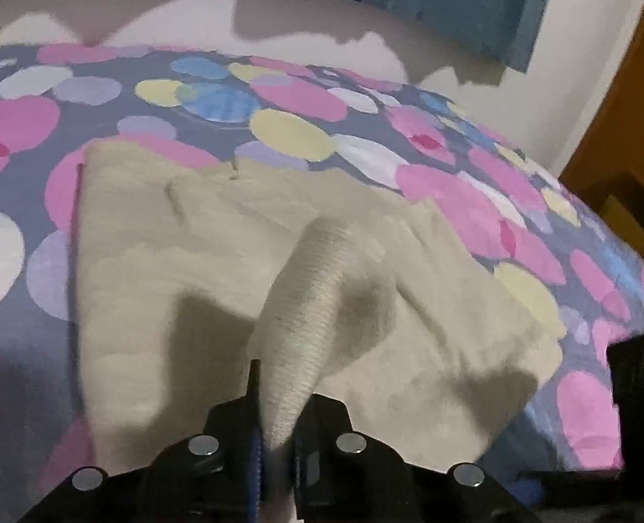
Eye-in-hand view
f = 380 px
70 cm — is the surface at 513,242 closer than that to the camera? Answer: yep
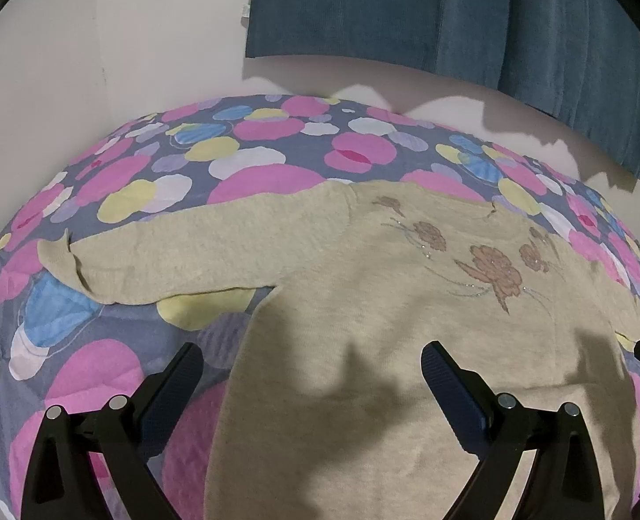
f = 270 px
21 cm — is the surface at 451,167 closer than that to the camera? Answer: nope
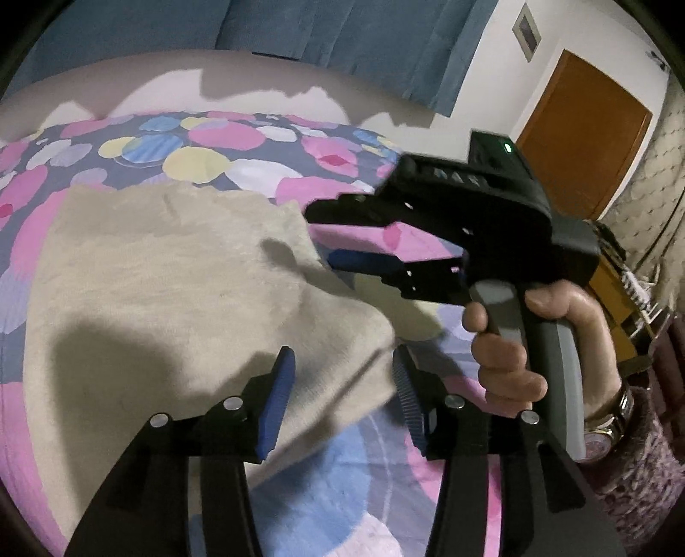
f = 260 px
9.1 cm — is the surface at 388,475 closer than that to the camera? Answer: nope
